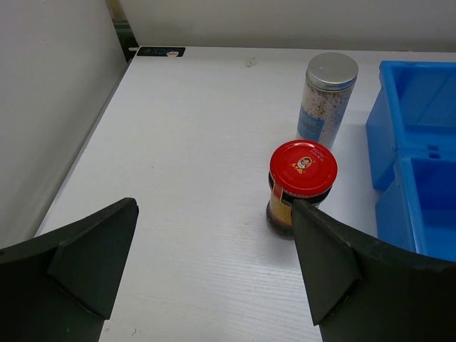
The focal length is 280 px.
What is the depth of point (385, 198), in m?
0.35
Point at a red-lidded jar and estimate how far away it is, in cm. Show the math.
Pixel: (303, 167)
Edge pixels: (270, 164), (318, 204)
Size in pixels = √((318 - 270)² + (204 - 164)²) = 62 px
Actual size ≈ 6.3 cm
Distance = focal length · actual size / size in pixels = 280 · 6.3 / 62 = 28.5 cm
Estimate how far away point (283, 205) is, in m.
0.30
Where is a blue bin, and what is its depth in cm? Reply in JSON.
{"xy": [412, 117], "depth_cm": 43.7}
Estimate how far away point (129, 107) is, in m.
0.55
